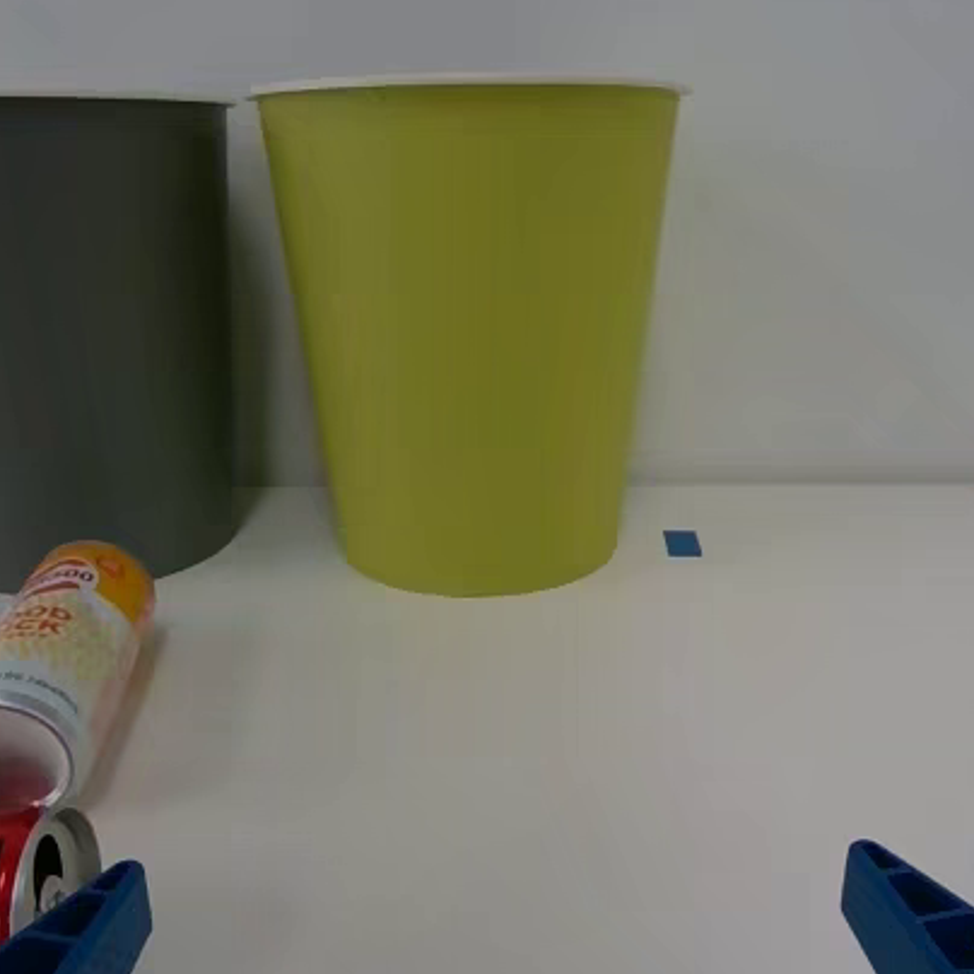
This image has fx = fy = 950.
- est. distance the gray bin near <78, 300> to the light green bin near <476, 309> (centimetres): 18
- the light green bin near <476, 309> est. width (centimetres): 16
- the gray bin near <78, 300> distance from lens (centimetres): 42
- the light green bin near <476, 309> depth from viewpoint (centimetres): 40
